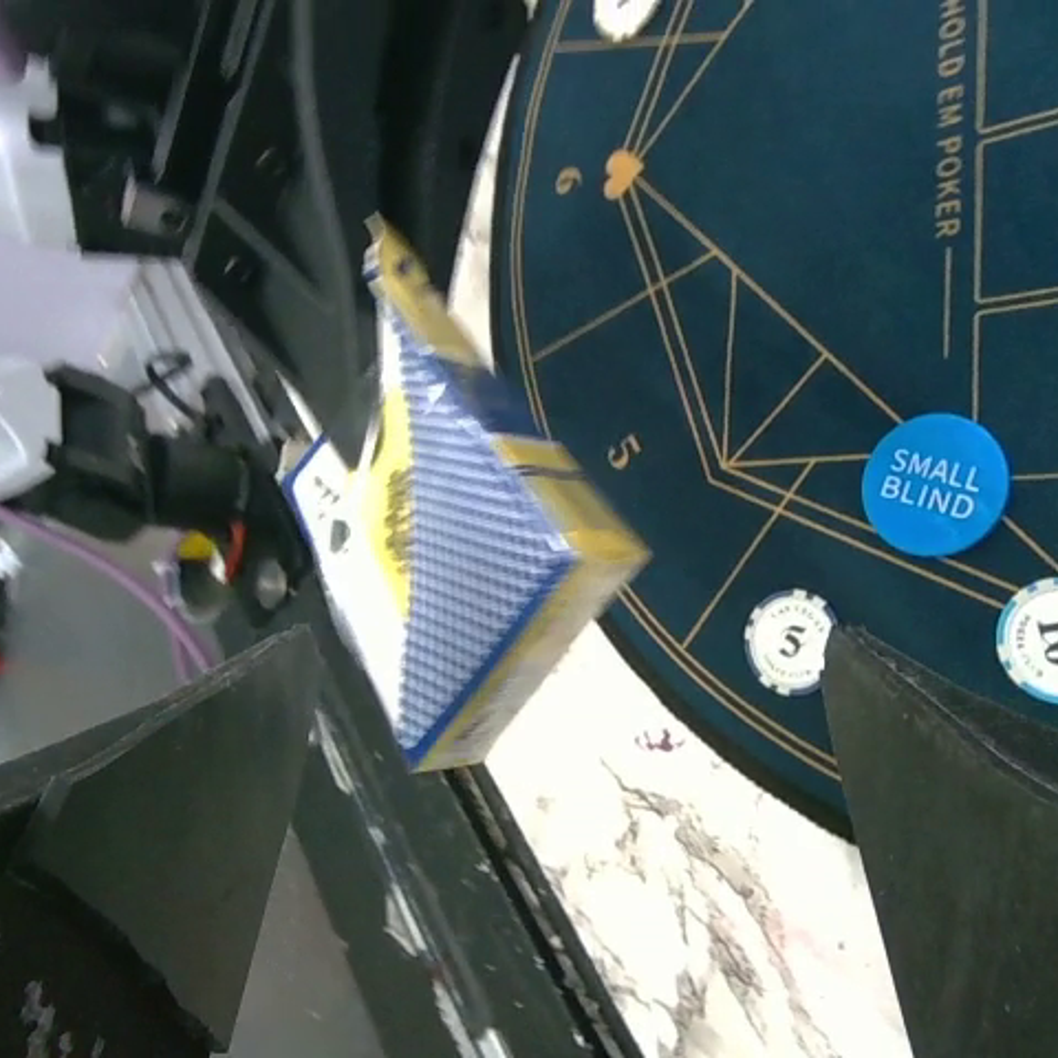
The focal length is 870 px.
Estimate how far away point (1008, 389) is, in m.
0.293
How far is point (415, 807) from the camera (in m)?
0.458
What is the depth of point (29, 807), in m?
0.077
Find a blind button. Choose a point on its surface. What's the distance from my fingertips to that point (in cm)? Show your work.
Where the fingertips would meet: at (568, 648), depth ≈ 14.9 cm
Blind button: at (935, 483), depth ≈ 29.9 cm
Forward = object depth - fingertip depth = 29.9 - 14.9 = 15.0 cm
Right of the fingertips ≈ 12.2 cm
Down from the fingertips ≈ -3.7 cm
Total distance = sqrt(forward^2 + right^2 + down^2) = sqrt(15.0^2 + 12.2^2 + (-3.7)^2) = 19.7 cm
